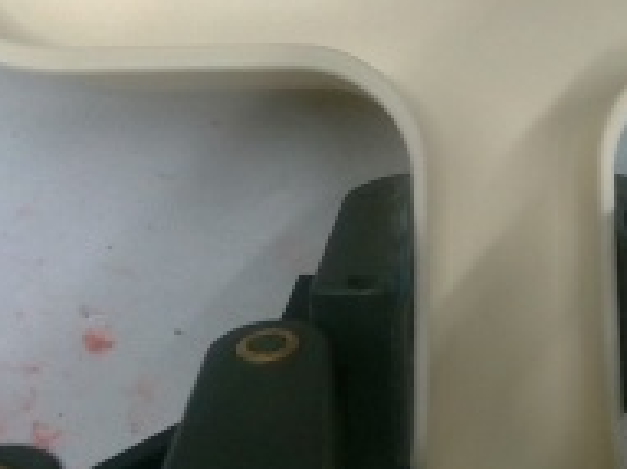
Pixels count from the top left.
How far does the cream dustpan seen at (510,86) lie from the point of view of this shot?
a) 0.10m
b) 0.14m
Answer: a)
I need to know if the point at (237,201) is closer than 0.3m to the camera.
a) No
b) Yes
Answer: b)
Find which of the point at (300,398) and the point at (270,37) lies farther from the camera.
a) the point at (300,398)
b) the point at (270,37)
Answer: b)
How long would a straight line from the point at (155,172) to the cream dustpan seen at (510,86) be?
a) 0.06m
b) 0.09m
c) 0.14m
d) 0.04m
Answer: a)
Please compute the straight-line distance between the white tabletop seen at (18,218) and the point at (270,37).
a) 0.05m
b) 0.07m
c) 0.03m
d) 0.02m
Answer: a)
